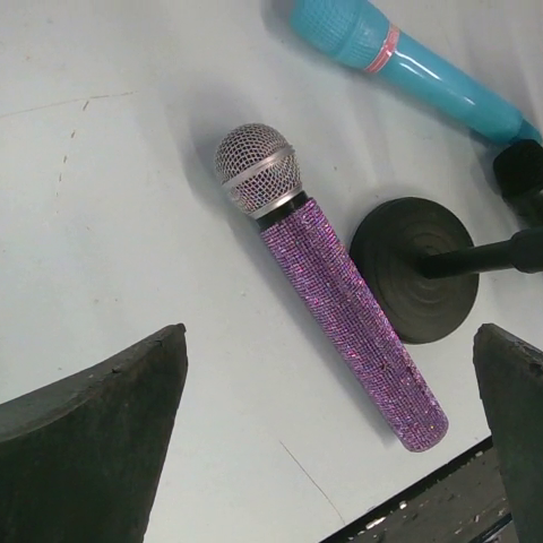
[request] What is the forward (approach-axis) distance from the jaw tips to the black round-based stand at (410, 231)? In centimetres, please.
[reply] 16.8 centimetres
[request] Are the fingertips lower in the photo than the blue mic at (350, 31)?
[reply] yes
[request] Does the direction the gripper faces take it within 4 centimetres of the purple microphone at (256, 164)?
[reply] no
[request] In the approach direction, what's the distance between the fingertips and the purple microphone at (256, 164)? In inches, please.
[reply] 5.6 inches
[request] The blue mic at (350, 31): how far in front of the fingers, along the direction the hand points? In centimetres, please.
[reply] 24.9 centimetres
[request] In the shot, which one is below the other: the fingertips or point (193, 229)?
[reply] the fingertips
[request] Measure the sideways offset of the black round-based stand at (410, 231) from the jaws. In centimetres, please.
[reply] 5.6 centimetres right
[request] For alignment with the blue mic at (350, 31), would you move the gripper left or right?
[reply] right
